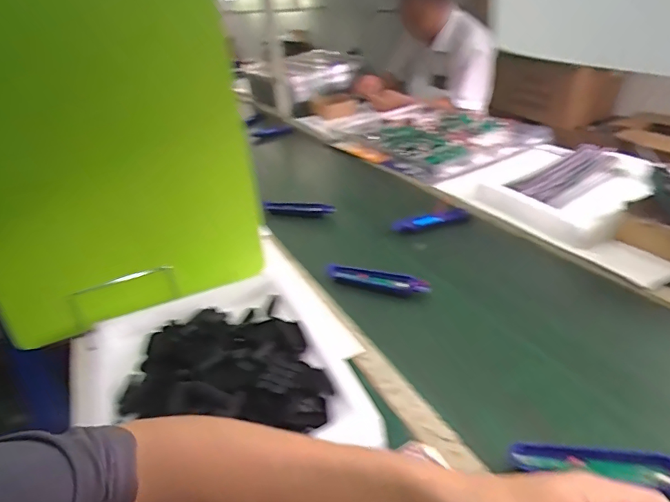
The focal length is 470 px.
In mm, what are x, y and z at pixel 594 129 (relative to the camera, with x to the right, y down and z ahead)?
(1352, -633, 2432)

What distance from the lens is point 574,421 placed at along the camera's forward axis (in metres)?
0.599

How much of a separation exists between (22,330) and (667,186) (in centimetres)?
108.7

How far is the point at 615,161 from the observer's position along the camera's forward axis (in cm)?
105.3

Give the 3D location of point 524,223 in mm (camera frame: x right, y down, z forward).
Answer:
(366, -53, 902)

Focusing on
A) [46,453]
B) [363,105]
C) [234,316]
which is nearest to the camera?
[46,453]

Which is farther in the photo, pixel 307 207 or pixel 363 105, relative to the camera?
pixel 363 105

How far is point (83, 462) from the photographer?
289 millimetres

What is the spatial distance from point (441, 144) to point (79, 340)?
3.337 feet

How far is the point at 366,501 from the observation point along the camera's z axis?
11.54 inches

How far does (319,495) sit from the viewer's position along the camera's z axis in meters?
0.300

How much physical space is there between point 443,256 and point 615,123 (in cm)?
200.8

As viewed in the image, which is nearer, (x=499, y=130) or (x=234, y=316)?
(x=234, y=316)

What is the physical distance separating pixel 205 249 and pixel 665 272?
0.736 metres

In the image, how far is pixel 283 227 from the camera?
1.091m

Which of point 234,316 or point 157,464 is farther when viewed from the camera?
point 234,316

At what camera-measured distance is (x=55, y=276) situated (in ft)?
2.288

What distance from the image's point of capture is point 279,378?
21.66 inches

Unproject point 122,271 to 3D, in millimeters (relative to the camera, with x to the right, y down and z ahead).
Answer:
(-335, 33, 739)

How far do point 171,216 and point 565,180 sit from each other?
0.833 m

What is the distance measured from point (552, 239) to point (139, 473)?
776 mm

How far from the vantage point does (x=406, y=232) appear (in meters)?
0.948

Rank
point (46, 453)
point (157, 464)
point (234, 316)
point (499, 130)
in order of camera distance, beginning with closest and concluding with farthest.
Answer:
point (46, 453) → point (157, 464) → point (234, 316) → point (499, 130)
